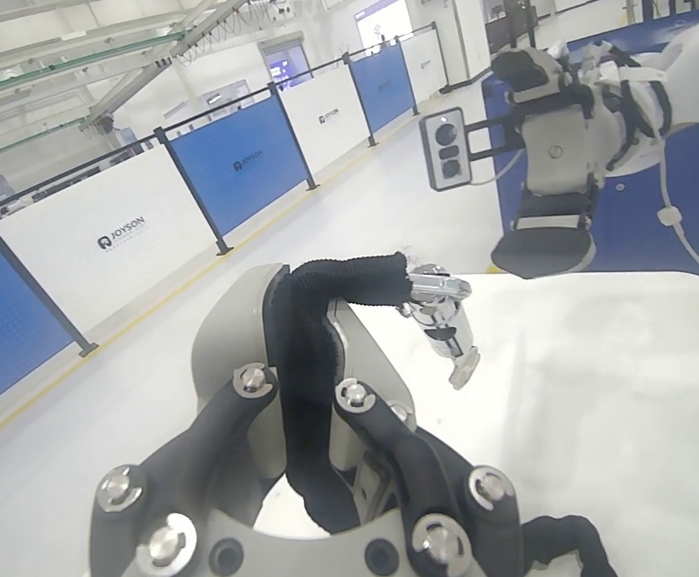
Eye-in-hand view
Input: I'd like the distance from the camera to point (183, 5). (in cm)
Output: 552.6 centimeters.
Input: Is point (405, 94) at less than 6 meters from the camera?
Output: Yes.
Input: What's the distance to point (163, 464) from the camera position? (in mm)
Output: 70 millimeters.
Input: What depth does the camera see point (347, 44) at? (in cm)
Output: 594.2 centimeters.
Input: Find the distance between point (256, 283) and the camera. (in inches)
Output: 4.6 inches.
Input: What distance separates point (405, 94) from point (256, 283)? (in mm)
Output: 5524 millimeters.
